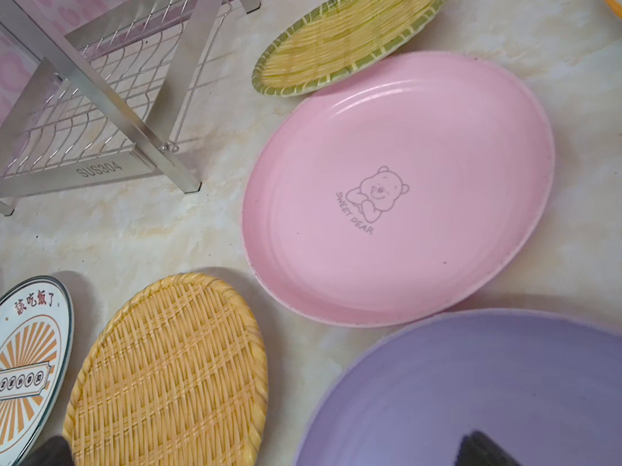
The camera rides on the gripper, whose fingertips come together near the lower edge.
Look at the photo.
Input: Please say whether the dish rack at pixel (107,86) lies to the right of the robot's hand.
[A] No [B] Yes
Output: A
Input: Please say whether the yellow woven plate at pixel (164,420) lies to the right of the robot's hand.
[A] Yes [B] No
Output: B
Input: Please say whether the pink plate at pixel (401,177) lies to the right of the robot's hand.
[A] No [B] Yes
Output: B
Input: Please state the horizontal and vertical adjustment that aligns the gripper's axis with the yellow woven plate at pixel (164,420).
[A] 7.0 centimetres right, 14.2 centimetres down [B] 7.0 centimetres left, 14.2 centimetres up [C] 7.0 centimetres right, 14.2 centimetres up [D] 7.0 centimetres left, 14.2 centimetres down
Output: D
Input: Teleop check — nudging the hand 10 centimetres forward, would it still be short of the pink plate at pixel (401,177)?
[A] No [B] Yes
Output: B
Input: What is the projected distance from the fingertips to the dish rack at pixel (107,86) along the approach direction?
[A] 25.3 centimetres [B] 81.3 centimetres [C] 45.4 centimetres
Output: A
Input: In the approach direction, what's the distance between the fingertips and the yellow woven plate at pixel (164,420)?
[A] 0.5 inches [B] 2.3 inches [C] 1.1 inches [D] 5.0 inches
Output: D
